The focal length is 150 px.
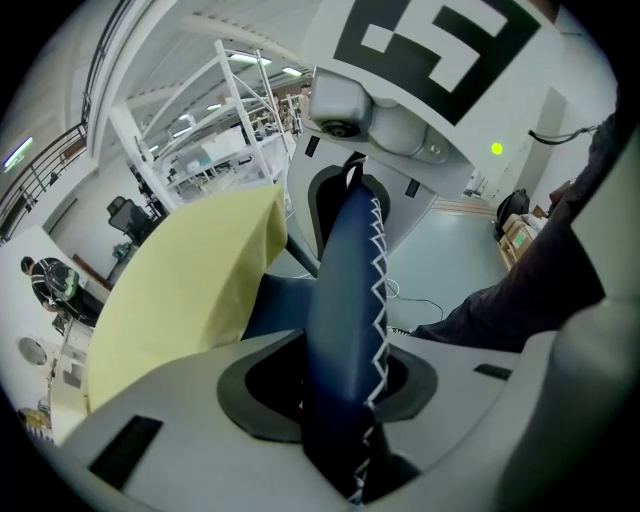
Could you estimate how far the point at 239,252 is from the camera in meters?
0.230

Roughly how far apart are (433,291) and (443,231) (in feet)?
1.982

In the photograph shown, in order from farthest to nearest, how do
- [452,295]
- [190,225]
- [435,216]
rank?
[435,216] > [452,295] > [190,225]

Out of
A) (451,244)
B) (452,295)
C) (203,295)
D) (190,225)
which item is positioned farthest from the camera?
(451,244)

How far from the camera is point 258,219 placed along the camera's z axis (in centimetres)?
28.0

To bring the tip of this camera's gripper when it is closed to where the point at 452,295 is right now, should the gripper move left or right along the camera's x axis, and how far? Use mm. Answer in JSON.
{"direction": "right", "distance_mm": 838}

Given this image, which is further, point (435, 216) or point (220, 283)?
point (435, 216)

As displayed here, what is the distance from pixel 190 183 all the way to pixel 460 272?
3.675 metres

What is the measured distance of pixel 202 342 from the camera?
0.142 m

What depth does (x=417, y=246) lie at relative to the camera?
106.3 cm

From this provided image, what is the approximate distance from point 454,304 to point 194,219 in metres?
1.365

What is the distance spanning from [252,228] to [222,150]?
4.835 ft

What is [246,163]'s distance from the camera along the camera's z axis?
1335 millimetres

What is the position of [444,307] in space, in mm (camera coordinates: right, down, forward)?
(758, 347, 767)

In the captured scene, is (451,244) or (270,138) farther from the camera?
(270,138)

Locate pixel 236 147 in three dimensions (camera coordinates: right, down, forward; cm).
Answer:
(-80.4, -97.3, 112.1)

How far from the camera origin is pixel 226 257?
0.230 m

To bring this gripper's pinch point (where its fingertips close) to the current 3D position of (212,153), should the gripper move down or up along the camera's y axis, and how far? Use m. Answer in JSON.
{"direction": "up", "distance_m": 1.004}

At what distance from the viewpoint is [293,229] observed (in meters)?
1.430

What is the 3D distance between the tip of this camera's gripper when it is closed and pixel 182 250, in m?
0.391

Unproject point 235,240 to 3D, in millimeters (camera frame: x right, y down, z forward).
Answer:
(-161, -22, 254)

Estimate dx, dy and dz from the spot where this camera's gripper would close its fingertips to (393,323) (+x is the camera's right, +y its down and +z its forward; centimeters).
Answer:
(40.1, 36.3, 67.9)

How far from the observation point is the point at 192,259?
0.825 ft

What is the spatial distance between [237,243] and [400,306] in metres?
0.924

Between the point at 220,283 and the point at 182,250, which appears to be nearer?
the point at 220,283

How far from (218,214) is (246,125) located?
1.202m

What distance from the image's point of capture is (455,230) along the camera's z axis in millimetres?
1083
